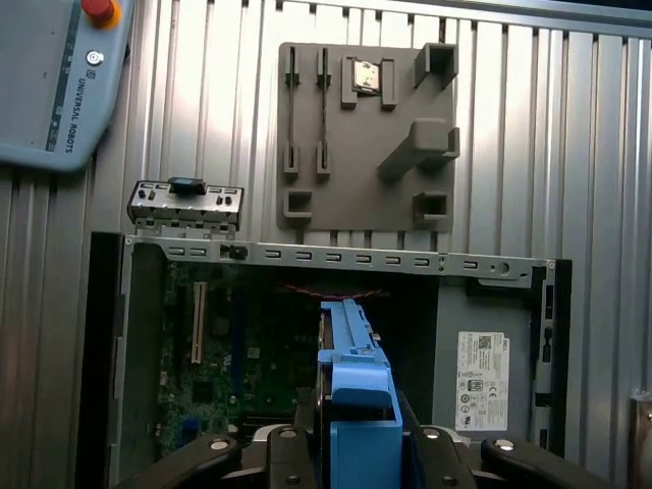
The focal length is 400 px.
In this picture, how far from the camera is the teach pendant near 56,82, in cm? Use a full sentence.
The z-distance from the camera to the teach pendant near 56,82 is 41.7 centimetres.
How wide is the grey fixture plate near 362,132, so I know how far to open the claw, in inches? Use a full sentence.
The grey fixture plate near 362,132 has a width of 7.9 inches.
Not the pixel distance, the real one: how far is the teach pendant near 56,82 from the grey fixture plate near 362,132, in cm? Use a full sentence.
The teach pendant near 56,82 and the grey fixture plate near 362,132 are 33.0 centimetres apart.
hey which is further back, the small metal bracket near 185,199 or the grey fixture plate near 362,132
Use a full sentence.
In this photo, of the small metal bracket near 185,199 and the grey fixture plate near 362,132, the more distant one is the grey fixture plate.
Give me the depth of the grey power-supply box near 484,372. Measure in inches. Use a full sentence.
The grey power-supply box near 484,372 is at a depth of 12.4 inches.
